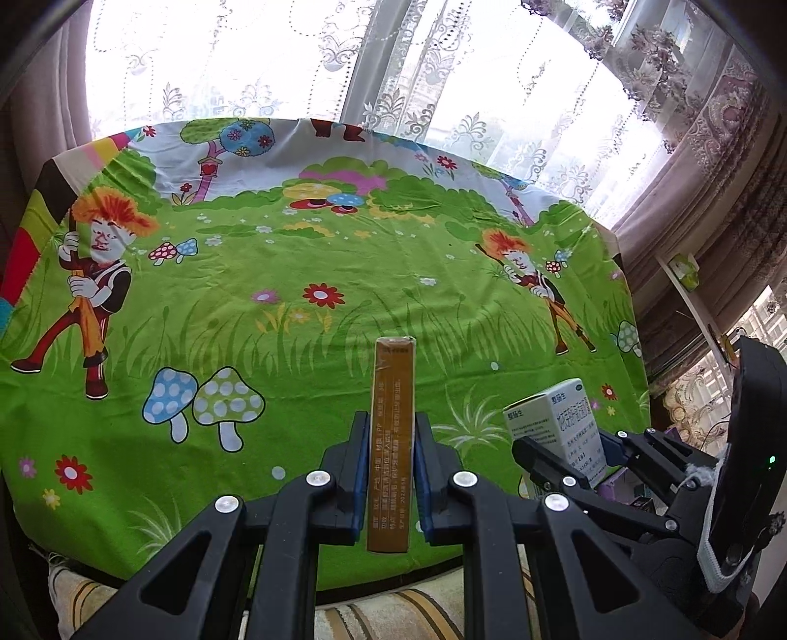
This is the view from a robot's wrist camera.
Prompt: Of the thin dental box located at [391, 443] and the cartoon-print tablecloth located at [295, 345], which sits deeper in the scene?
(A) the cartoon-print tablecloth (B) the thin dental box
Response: A

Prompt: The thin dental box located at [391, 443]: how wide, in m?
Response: 0.014 m.

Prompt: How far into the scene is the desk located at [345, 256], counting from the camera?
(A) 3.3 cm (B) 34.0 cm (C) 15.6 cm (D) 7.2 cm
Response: B

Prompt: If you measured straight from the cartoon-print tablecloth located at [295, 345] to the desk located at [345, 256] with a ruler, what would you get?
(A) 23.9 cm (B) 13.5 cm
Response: B

